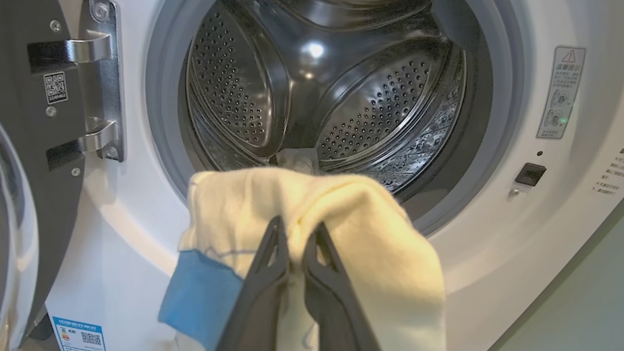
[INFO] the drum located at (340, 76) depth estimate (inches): 25
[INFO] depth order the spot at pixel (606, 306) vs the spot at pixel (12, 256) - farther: spot at pixel (606, 306)
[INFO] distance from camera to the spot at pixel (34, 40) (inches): 8
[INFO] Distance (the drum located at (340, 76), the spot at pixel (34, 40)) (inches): 20
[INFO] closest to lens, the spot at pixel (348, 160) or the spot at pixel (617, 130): spot at pixel (617, 130)
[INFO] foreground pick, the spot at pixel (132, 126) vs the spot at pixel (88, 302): spot at pixel (132, 126)
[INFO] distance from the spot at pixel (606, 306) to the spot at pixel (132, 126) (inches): 24
